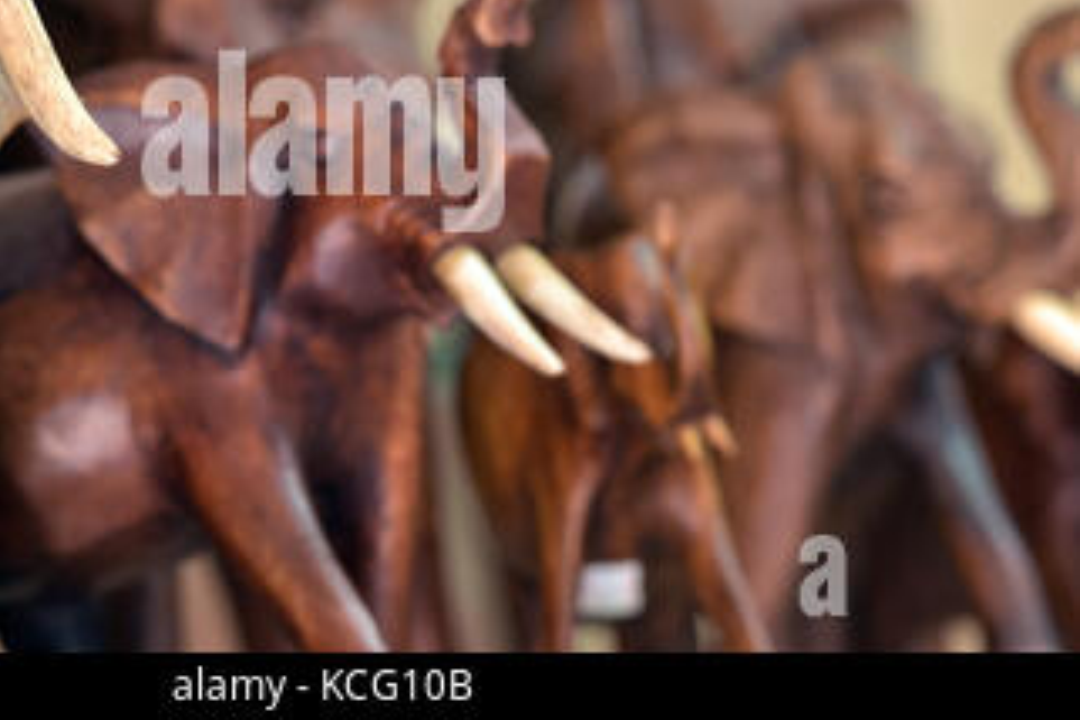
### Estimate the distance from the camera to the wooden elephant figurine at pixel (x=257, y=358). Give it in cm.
86.0 cm

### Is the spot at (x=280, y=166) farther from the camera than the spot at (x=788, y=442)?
no

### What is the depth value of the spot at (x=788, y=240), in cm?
104.2 cm

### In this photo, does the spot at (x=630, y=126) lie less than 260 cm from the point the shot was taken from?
yes

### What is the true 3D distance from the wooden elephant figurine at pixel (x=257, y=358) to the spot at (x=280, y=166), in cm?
4.4 cm

